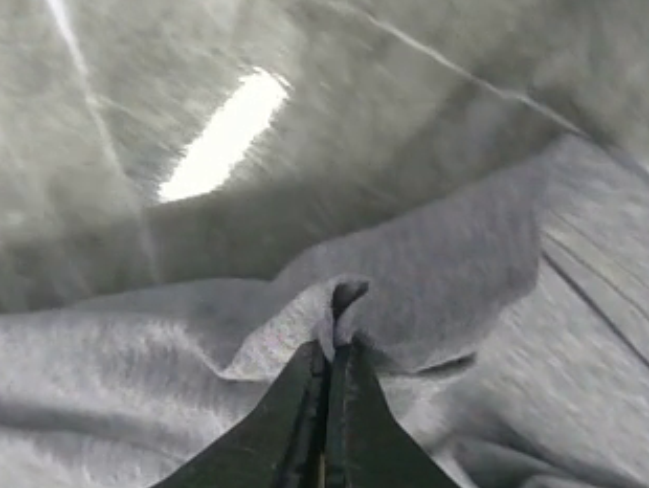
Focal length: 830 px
**Please tell me the depth of the surface at (348, 187) as seen from the camera. Measure in cm. No need to be exact. Use a full sentence.**
The depth at the surface at (348, 187) is 21 centimetres.

**Camera distance of the surface at (622, 21) (cm)? No need to be exact. Use a full sentence.**
The depth at the surface at (622, 21) is 18 centimetres.

**From this vantage point, how far off is the surface at (415, 290) (cm)? No need to be exact. Use a full sentence.**
The camera sees the surface at (415, 290) at a depth of 19 centimetres.

**how far away is the surface at (555, 290) from the camera in this shot
Measure in cm. No need to be exact. Use a full sentence.**
The surface at (555, 290) appears at a camera distance of 20 centimetres.

**Can you measure the surface at (398, 78) to the surface at (478, 124) (cm)? No need to be exact. Use a full sentence.**
The surface at (398, 78) and the surface at (478, 124) sit about 2 centimetres from each other.

